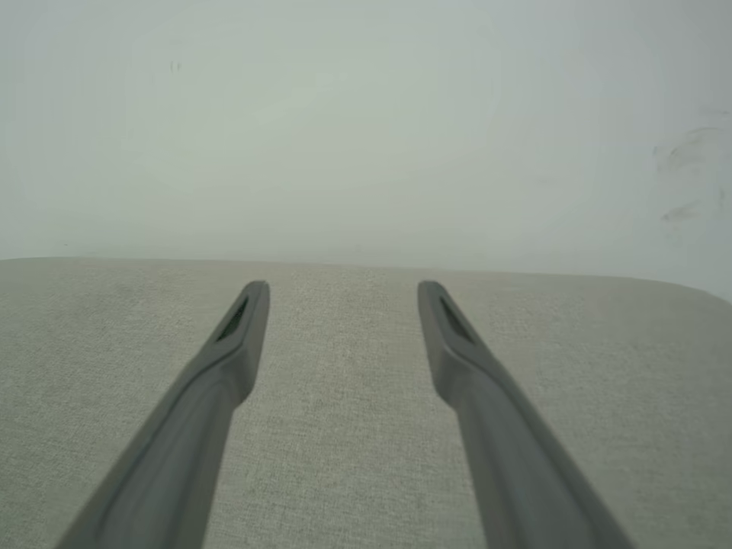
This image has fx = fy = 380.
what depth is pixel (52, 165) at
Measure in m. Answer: 0.643 m
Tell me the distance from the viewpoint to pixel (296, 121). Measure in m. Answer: 0.554 m
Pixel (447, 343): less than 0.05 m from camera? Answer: Nope
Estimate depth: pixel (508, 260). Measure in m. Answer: 0.626 m
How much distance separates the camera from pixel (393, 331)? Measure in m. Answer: 0.349 m
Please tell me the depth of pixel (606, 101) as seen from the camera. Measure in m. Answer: 0.497 m
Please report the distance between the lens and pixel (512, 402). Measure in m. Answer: 0.071 m
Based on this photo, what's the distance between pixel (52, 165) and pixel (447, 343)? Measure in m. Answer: 0.857 m
